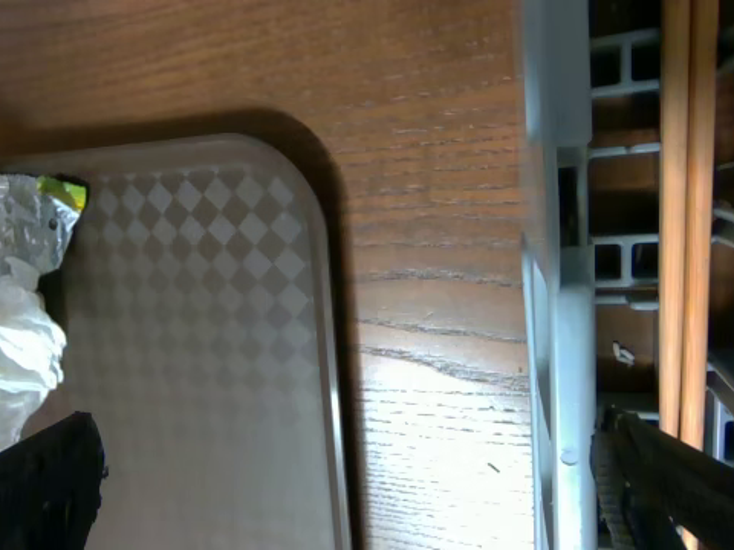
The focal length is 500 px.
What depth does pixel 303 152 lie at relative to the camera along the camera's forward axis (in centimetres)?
22.4

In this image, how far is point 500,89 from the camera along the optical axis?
0.20 metres

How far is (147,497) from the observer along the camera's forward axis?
11.90 inches

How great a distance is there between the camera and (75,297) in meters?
0.28

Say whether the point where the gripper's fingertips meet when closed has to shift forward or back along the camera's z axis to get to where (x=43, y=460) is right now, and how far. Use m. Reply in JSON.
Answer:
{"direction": "back", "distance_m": 0.019}

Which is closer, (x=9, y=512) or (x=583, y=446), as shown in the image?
(x=9, y=512)

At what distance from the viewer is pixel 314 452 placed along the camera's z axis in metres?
0.26

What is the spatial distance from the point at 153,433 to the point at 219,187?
0.16 m

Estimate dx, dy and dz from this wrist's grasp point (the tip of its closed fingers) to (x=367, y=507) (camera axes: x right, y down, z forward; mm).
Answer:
(6, 87, 164)

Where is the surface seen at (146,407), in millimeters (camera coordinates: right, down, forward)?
(-131, 78, 285)

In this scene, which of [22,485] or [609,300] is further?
[609,300]

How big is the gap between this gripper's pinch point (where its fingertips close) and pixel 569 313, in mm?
56

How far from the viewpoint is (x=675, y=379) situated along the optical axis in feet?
0.57

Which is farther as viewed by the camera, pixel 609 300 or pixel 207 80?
pixel 207 80

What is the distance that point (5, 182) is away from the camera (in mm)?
260

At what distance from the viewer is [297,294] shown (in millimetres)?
238

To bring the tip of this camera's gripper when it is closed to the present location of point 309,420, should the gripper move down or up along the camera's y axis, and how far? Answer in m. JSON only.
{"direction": "down", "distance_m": 0.040}

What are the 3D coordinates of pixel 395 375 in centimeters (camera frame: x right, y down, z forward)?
(1.3, 4.7, 23.6)

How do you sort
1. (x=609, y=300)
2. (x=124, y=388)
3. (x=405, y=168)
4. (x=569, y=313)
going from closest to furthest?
1. (x=569, y=313)
2. (x=609, y=300)
3. (x=405, y=168)
4. (x=124, y=388)

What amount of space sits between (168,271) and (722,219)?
239 mm

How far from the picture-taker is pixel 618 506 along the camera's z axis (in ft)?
0.28

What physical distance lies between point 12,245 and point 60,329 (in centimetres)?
5.6

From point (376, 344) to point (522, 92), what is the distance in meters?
0.12

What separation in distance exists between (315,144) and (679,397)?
0.17 meters

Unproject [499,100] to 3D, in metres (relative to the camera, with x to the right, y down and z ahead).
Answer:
(0.051, -0.068, 0.196)

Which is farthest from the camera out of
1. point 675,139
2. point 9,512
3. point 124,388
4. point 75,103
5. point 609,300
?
point 124,388

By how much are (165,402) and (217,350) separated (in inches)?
2.11
